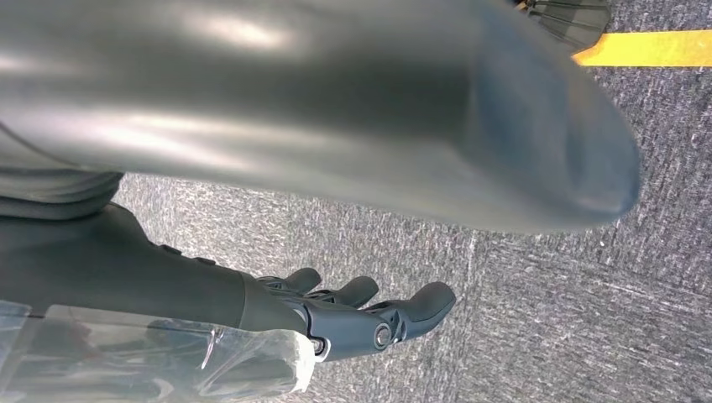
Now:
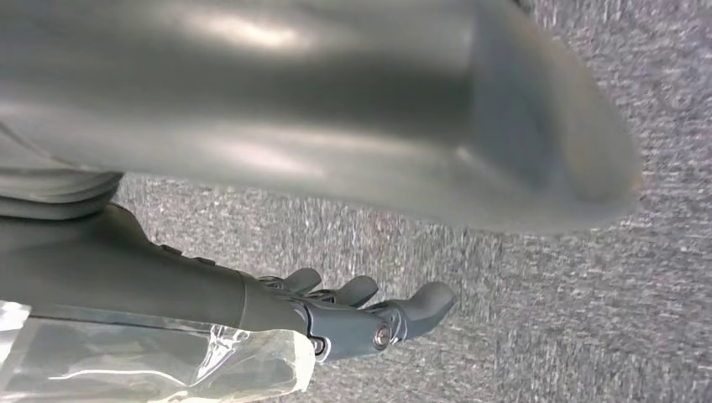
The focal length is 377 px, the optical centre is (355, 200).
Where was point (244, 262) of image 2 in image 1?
[271, 230]
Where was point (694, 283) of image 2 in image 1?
out of view
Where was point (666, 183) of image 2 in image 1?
out of view
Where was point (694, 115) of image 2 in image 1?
out of view
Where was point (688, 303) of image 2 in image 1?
out of view
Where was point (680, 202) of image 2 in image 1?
out of view
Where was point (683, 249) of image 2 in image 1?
out of view
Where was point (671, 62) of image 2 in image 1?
out of view
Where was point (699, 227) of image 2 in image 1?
out of view
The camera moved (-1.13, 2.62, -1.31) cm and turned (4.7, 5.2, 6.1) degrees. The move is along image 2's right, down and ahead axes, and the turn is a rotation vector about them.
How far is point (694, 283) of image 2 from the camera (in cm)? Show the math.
Same point in image 1: out of view, so can't triangulate
Depth by eye ≈ 55.3 cm
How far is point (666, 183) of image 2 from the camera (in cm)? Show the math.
Same point in image 1: out of view, so can't triangulate
Depth by eye ≈ 55.3 cm
